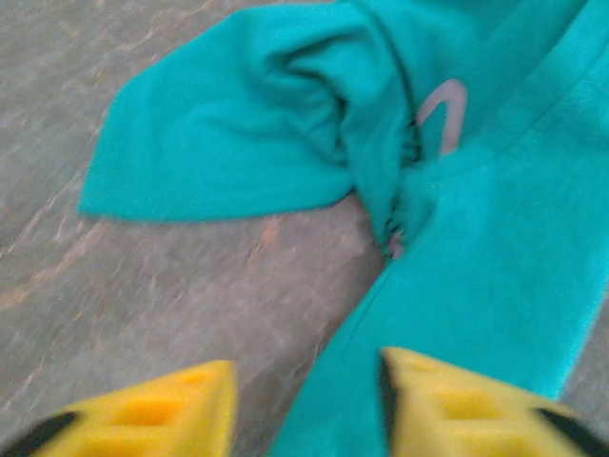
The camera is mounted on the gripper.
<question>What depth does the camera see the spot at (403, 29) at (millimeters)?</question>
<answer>223 mm</answer>
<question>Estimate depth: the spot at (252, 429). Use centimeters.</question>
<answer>21.2 cm</answer>
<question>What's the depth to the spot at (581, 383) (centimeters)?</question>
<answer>23.4 cm</answer>
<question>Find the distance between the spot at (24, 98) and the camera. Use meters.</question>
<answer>0.278 m</answer>
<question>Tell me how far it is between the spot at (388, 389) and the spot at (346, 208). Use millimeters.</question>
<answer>194 mm</answer>
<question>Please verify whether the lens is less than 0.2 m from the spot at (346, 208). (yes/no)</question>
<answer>no</answer>
